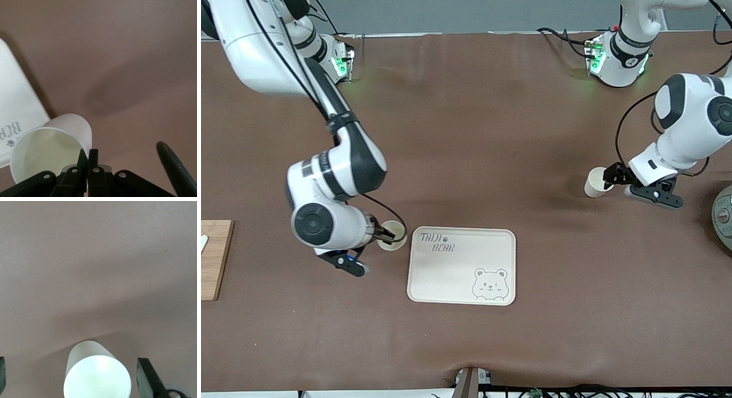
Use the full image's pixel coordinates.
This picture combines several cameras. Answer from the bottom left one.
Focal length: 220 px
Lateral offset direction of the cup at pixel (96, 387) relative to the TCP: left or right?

right

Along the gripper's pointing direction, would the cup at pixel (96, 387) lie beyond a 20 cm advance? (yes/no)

no

